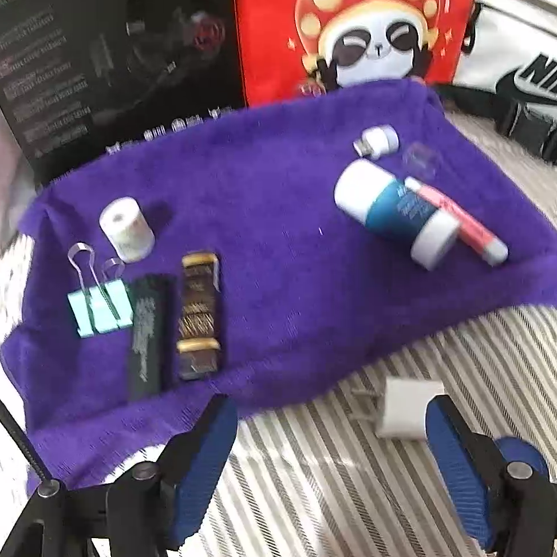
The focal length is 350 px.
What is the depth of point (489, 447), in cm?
8.2
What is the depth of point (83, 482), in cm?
13.8
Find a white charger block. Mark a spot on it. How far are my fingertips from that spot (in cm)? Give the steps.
Where the fingertips would meet: at (330, 401), depth ≈ 13.1 cm
White charger block: at (402, 412), depth ≈ 15.1 cm
Ahead = object depth - fingertip depth = 15.1 - 13.1 = 2.0 cm
Right of the fingertips ≈ 3.2 cm
Down from the fingertips ≈ 1.2 cm
Distance = √(ahead² + right² + down²) = √(2.0² + 3.2² + 1.2²) = 4.0 cm
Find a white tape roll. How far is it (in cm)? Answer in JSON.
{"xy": [122, 221], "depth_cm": 18.9}
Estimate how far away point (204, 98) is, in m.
0.253
